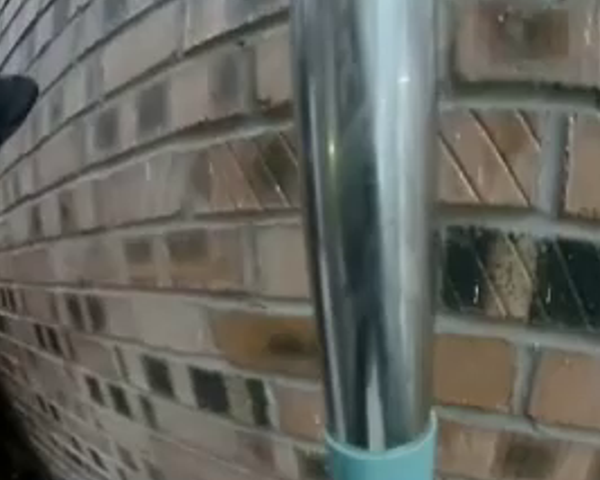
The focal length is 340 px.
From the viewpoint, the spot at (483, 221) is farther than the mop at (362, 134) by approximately 9.8 cm.
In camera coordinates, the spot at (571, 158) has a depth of 14.0 cm.
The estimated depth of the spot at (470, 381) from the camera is 17.3 cm.
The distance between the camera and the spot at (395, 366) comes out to 6.4 cm.
